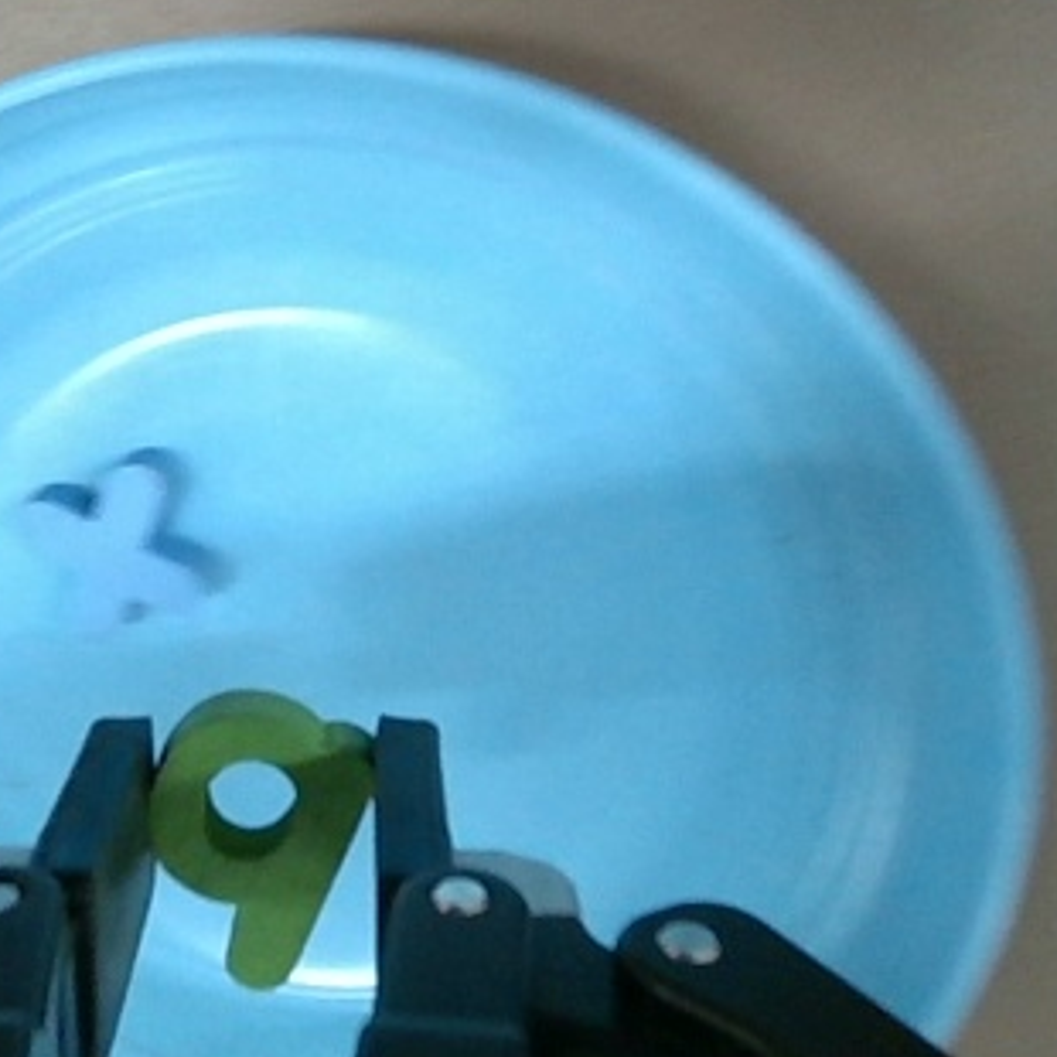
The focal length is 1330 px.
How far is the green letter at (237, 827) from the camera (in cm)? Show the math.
Actual span ≈ 2.3 cm
Edge pixels: (153, 790), (337, 872)
Apparent span = √((337 - 153)² + (872 - 790)²) = 201 px
Distance = focal length × actual span / apparent span = 1330 × 2.3 / 201 = 15.2 cm
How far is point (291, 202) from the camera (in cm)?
18.4
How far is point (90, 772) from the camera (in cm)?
14.5
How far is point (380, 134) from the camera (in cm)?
17.4
